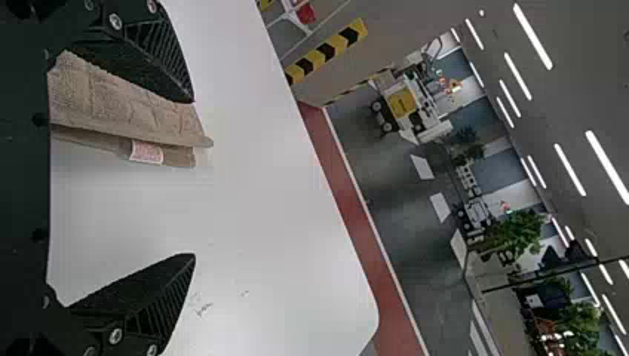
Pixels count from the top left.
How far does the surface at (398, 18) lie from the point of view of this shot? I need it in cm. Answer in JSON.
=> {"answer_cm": 216.0}
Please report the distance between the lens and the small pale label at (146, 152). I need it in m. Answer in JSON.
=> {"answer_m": 0.273}
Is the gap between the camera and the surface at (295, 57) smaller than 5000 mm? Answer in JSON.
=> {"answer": true}
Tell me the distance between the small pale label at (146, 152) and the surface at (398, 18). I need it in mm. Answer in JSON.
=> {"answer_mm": 2262}
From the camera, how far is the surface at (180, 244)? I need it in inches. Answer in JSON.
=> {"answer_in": 10.9}
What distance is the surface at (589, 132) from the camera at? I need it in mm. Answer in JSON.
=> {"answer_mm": 4956}
